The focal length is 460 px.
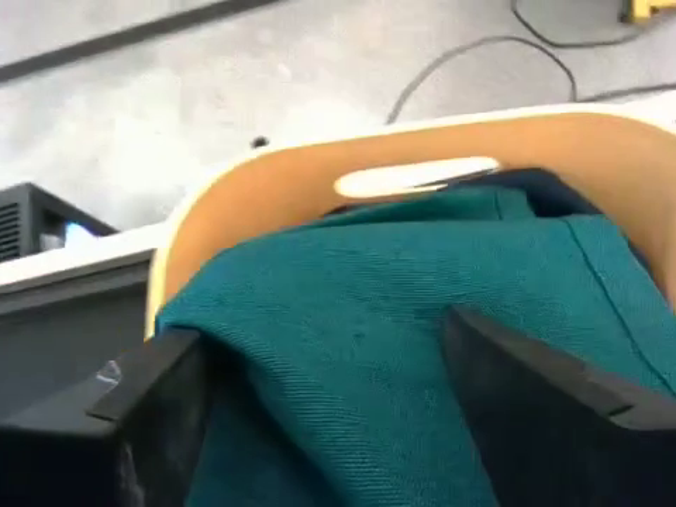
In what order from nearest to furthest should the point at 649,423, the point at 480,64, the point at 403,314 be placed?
the point at 649,423
the point at 403,314
the point at 480,64

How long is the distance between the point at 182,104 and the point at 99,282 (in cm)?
122.7

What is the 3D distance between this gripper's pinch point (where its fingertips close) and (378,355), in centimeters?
1.1

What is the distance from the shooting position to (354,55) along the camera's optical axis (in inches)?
51.96

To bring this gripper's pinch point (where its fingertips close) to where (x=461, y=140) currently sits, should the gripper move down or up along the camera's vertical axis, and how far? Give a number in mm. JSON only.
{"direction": "up", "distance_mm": 57}

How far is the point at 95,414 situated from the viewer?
0.058m

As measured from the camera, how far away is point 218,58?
1389 millimetres

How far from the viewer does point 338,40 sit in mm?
1342

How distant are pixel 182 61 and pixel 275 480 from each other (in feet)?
5.040

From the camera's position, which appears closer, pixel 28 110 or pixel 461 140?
pixel 461 140

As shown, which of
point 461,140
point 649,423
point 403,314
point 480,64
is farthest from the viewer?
point 480,64

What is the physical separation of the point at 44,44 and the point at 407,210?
1.871m

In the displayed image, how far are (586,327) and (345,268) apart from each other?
6.5 cm

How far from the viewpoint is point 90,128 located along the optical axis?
1.387 m

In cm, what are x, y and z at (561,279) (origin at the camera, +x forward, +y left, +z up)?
(13.2, -6.1, -0.7)

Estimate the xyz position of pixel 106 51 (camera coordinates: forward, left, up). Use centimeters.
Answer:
(146.7, 77.5, 67.8)

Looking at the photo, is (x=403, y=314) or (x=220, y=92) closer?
(x=403, y=314)

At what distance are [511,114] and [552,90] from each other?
3.970 ft

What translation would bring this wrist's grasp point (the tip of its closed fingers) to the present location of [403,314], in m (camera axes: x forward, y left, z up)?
(0.010, -0.015, 0.003)

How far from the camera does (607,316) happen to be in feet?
0.423

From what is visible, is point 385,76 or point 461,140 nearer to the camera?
point 461,140

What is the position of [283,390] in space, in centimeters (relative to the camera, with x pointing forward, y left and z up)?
(10.0, 1.2, -3.0)

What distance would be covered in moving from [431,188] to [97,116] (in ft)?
5.015

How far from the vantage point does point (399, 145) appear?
160 millimetres

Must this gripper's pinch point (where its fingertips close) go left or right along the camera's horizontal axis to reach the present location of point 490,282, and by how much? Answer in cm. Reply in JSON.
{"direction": "right", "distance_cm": 3.9}

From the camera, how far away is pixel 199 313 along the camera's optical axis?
98mm

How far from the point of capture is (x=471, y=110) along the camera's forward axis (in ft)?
4.002
